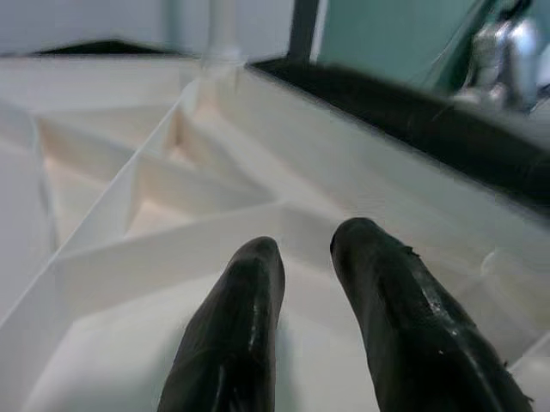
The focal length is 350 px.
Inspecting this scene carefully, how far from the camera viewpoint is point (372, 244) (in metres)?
0.081

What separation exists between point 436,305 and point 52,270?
12.7 cm

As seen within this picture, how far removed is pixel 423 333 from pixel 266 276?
33mm

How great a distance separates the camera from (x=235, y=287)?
0.068 metres

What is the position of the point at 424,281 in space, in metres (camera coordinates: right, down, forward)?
(0.028, 0.014, 0.066)

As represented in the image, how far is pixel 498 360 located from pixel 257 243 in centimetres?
5.6

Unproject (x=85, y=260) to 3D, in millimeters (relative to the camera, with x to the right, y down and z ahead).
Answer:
(-73, 21, 131)

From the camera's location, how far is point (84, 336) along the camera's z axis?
135 millimetres

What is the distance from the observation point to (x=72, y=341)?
133 mm

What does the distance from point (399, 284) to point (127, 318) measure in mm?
119

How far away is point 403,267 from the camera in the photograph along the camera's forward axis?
70 mm

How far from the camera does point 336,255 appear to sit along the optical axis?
0.324ft

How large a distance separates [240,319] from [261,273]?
1.5 centimetres

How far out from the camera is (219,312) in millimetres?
64

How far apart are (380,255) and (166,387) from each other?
49 millimetres

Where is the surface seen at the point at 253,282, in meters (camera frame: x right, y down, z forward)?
(-0.005, 0.016, 0.071)

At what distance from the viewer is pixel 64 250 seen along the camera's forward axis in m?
0.129

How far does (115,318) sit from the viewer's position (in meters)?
0.143
